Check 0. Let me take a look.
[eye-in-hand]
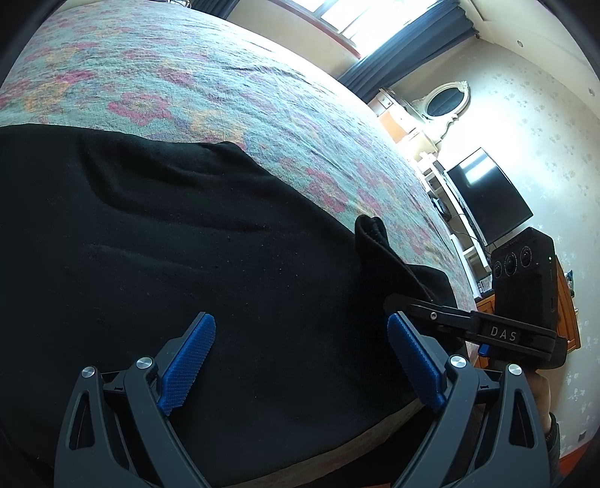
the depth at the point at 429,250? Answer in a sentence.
From the viewpoint of this photo, the point at 429,250 is 0.495m away.

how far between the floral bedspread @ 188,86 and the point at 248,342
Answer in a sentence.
The 3D distance between the floral bedspread @ 188,86 and the point at 248,342 comes to 0.341m.

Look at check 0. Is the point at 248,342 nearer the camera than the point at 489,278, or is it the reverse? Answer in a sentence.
The nearer to the camera, of the point at 248,342 and the point at 489,278, is the point at 248,342.

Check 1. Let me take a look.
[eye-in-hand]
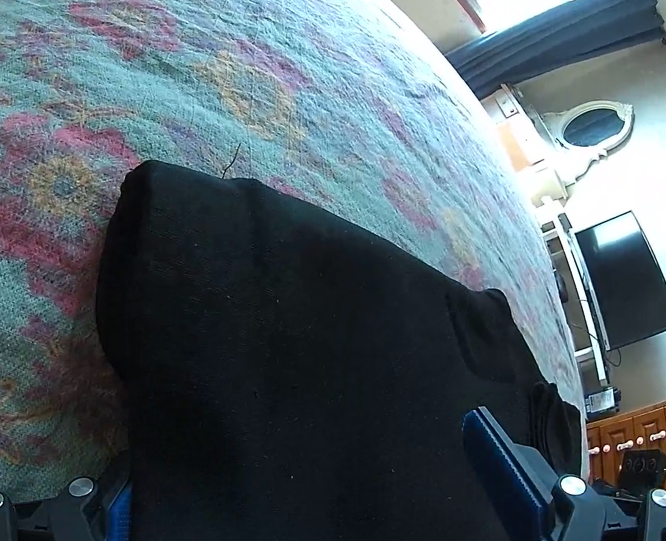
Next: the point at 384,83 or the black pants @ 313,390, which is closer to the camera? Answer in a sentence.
Between the black pants @ 313,390 and the point at 384,83, the nearer to the camera turns out to be the black pants @ 313,390.

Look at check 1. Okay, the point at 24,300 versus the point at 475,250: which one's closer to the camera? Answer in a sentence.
Of the point at 24,300 and the point at 475,250, nearest the camera position is the point at 24,300.

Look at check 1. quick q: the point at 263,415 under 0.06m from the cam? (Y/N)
N

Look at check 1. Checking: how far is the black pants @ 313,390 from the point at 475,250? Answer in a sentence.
The 3D distance between the black pants @ 313,390 and the point at 475,250 comes to 0.338m.

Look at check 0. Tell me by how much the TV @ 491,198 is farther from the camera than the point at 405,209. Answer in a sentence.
The TV @ 491,198 is farther from the camera than the point at 405,209 by 0.897m.

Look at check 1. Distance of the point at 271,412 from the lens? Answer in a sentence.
The estimated depth of the point at 271,412 from the camera is 0.110m.

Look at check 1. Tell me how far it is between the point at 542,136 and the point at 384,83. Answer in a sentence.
Going straight from the point at 542,136 to the point at 384,83 covers 2.937m.

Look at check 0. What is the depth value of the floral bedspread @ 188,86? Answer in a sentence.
From the lens, the floral bedspread @ 188,86 is about 0.242m away.

